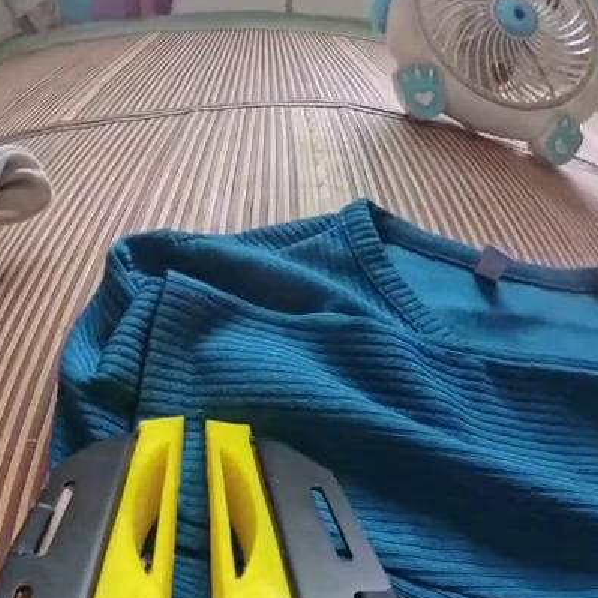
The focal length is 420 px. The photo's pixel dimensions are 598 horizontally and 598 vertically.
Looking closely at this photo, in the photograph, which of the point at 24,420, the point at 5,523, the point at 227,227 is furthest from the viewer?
the point at 227,227

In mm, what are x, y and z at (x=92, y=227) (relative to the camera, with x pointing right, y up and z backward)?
(-154, 64, -308)

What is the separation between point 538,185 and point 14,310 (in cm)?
52.6

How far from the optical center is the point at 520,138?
1.677ft

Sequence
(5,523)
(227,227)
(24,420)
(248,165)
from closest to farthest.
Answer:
1. (5,523)
2. (24,420)
3. (227,227)
4. (248,165)

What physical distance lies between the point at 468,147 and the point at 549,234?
170 mm

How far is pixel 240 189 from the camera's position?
0.345 m

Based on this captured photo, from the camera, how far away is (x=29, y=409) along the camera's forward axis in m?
0.185

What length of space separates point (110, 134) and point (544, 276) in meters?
0.459

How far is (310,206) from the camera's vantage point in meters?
0.333

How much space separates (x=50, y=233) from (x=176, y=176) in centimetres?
11.8

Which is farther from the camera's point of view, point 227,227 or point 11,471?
point 227,227

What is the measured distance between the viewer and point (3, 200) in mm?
250

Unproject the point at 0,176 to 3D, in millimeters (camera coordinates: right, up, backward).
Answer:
(-187, 98, -240)

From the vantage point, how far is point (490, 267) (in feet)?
0.972

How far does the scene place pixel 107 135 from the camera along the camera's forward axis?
1.521 ft

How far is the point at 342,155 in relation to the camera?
412 millimetres

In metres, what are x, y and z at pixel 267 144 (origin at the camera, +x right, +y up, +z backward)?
(-0.025, 0.153, -0.419)

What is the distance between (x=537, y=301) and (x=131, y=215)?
0.993ft

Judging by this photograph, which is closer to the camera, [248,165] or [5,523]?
[5,523]

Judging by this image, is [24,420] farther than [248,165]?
No

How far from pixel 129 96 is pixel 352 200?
0.421m

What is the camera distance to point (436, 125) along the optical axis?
53.9 cm
